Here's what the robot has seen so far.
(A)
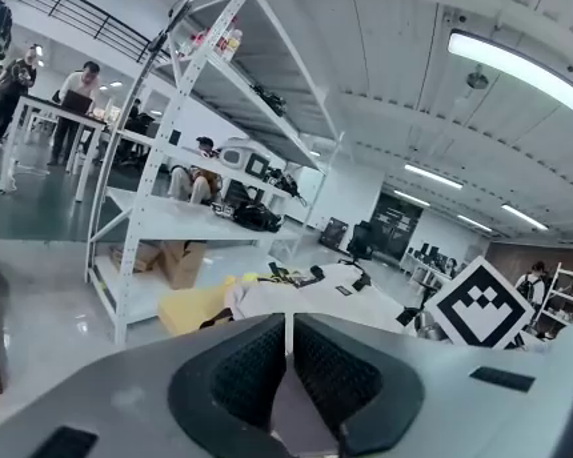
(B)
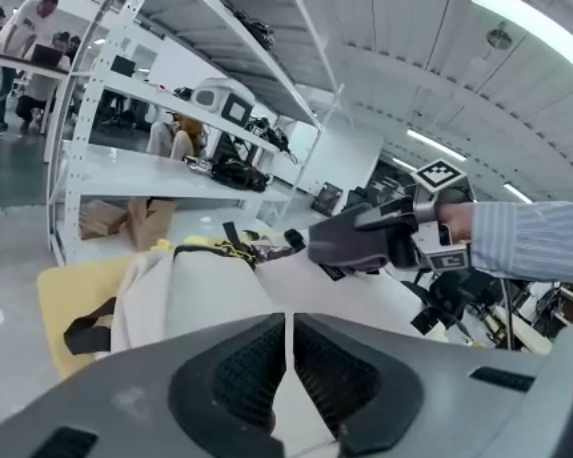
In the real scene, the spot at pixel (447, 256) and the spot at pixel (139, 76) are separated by 22.2 ft, point to point.
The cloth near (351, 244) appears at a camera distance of 1.1 ft.
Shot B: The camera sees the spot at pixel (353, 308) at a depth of 0.9 ft.
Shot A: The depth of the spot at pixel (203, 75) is 2.7 ft.
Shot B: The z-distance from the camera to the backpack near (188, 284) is 0.7 ft.
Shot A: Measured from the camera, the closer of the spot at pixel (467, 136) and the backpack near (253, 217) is the backpack near (253, 217).
